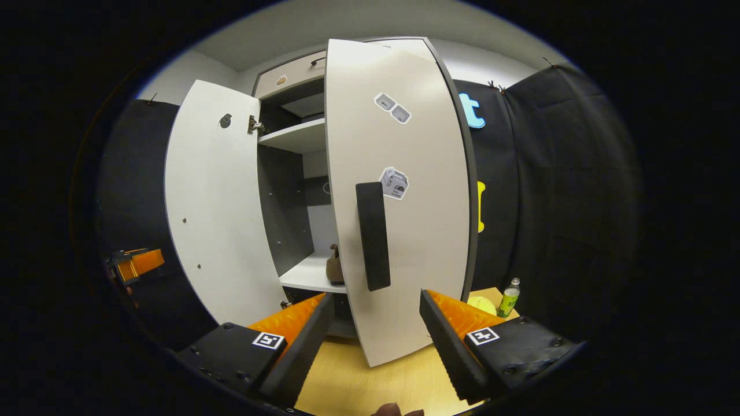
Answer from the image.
point (385, 170) camera range (m): 0.28
closer to camera (point (344, 216) vs point (295, 285)): point (344, 216)
point (524, 212) depth estimate (m): 0.83
